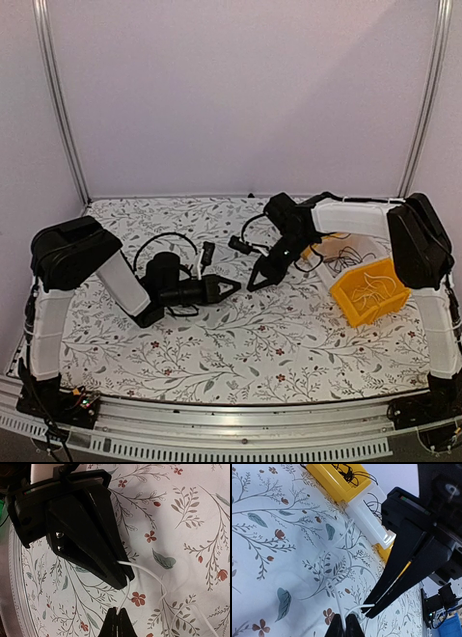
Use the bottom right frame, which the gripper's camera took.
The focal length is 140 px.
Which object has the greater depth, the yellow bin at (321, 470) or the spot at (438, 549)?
yellow bin at (321, 470)

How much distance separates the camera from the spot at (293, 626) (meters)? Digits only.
0.097

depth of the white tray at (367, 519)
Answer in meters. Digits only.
0.265

